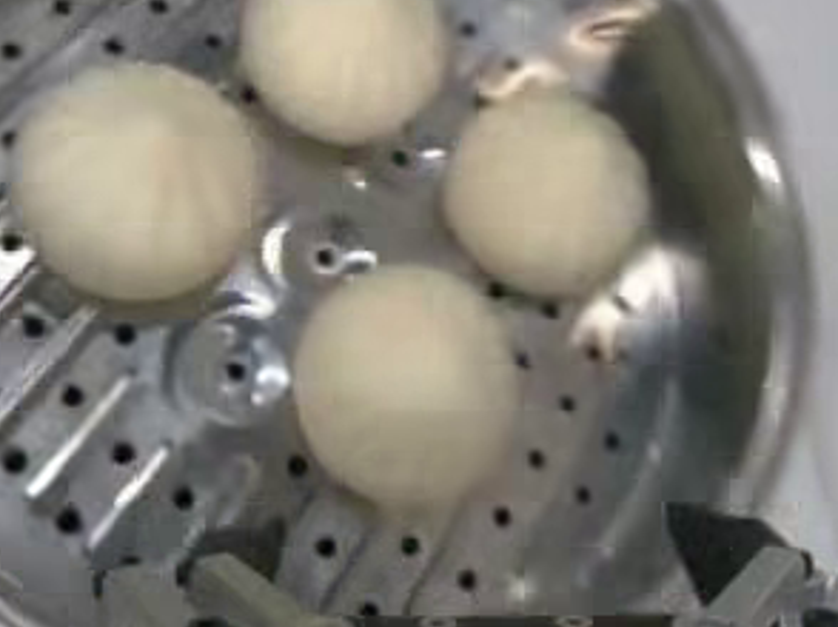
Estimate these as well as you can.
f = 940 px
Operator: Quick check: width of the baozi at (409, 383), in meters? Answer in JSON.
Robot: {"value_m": 0.068}
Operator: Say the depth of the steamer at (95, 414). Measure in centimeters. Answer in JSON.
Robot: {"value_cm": 28.4}
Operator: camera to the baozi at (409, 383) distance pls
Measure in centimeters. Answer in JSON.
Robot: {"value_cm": 26.7}
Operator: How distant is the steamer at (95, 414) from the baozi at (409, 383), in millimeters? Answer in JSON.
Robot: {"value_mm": 97}
